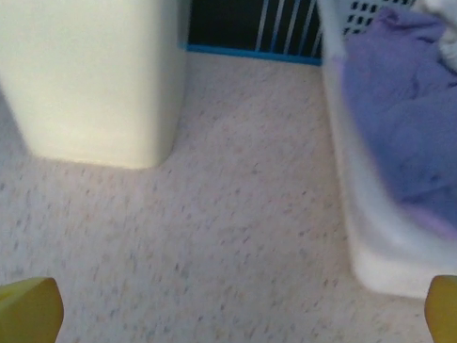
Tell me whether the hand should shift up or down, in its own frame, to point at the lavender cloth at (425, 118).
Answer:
down
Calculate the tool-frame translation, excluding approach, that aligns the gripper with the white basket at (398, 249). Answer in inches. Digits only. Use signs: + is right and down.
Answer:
[2.6, 1.2]
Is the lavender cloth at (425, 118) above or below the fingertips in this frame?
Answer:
above
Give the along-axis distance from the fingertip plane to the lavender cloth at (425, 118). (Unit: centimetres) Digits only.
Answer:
21.5
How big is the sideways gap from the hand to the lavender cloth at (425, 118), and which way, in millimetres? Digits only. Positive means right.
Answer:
151
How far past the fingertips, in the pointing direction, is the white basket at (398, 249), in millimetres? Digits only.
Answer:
54
